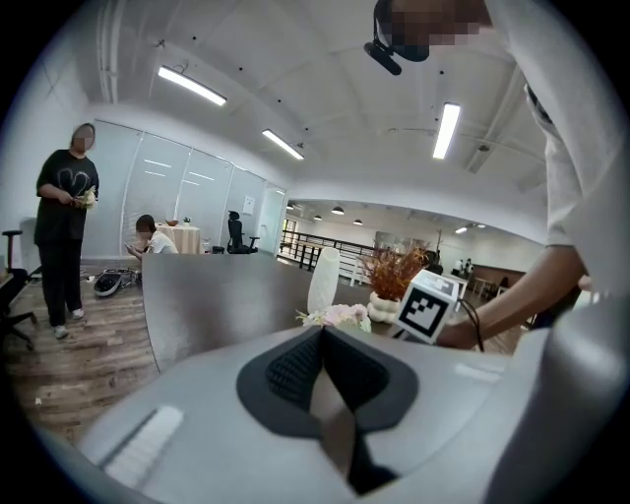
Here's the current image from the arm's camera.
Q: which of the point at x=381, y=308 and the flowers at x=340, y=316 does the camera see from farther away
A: point at x=381, y=308
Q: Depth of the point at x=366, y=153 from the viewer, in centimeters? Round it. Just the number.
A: 351
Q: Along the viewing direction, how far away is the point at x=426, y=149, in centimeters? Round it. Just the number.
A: 253
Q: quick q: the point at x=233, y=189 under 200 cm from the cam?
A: No
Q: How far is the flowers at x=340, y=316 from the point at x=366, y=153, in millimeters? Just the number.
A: 4479
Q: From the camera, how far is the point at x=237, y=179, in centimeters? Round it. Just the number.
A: 319
